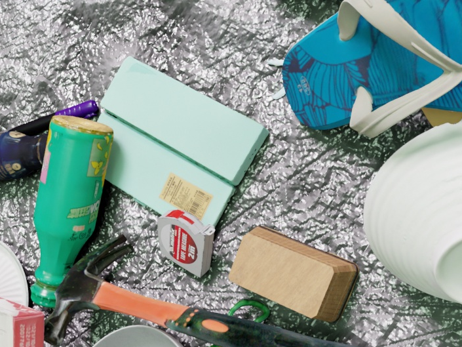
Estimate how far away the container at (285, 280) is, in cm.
56.5
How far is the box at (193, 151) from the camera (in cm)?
64.4
